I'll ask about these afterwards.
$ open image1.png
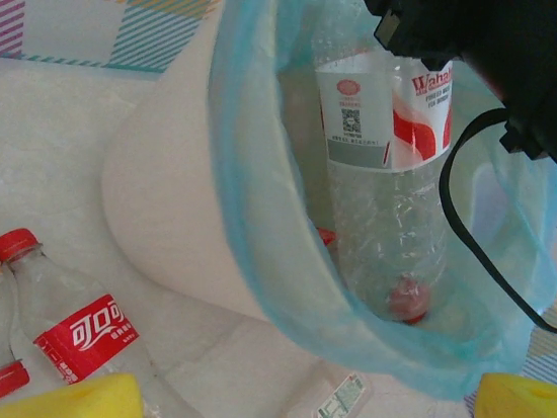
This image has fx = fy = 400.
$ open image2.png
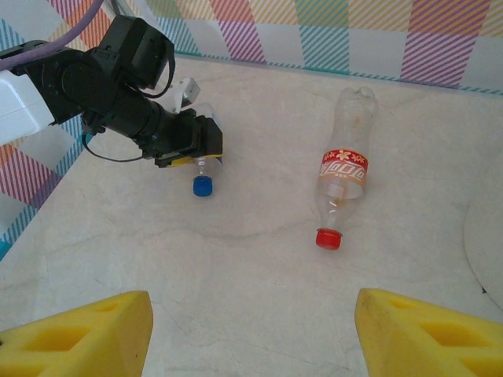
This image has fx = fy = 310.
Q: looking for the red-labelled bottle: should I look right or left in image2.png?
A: right
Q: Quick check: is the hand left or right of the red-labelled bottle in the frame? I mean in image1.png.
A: right
